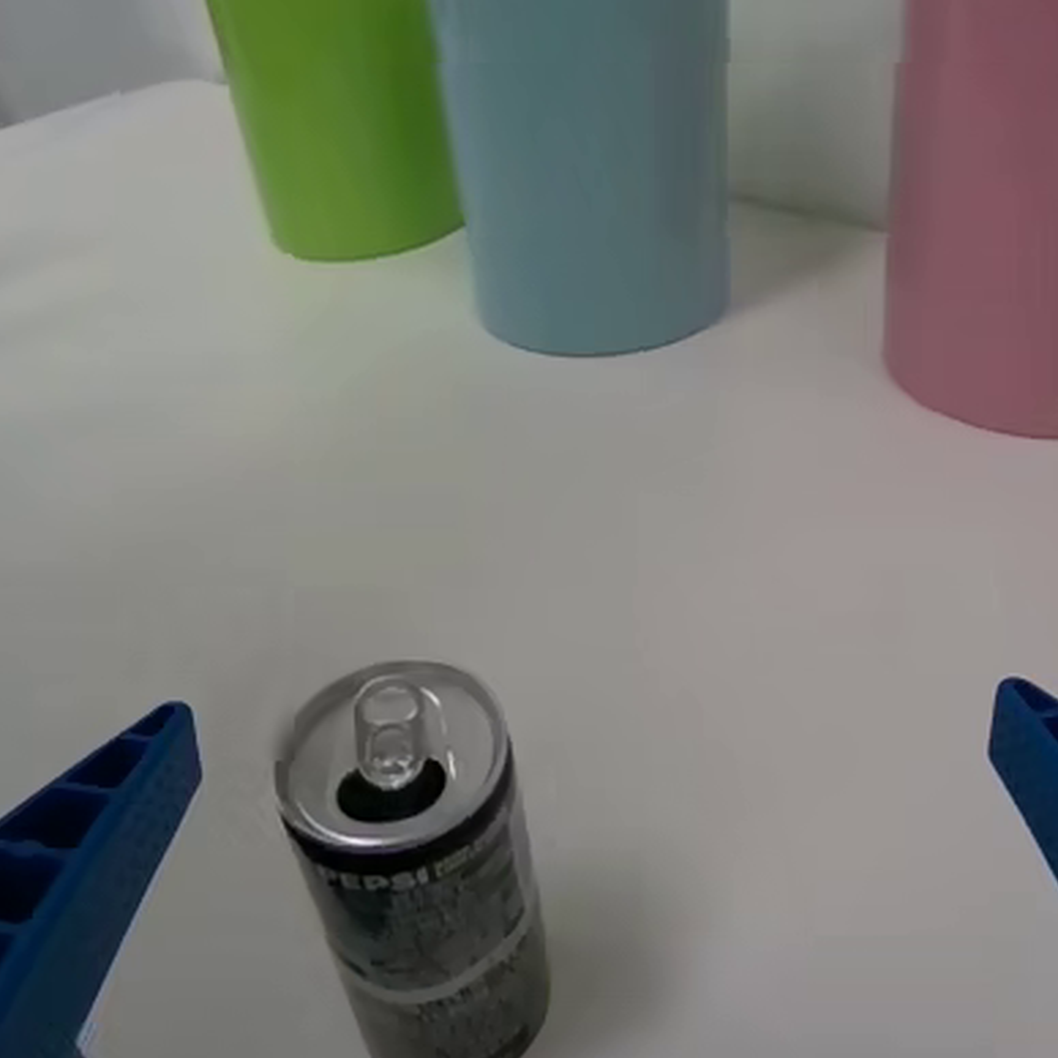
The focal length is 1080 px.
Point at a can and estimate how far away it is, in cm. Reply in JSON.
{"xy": [418, 876], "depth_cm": 22.0}
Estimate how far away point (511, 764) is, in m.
0.238
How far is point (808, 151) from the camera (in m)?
0.717
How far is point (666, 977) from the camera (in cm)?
29.2
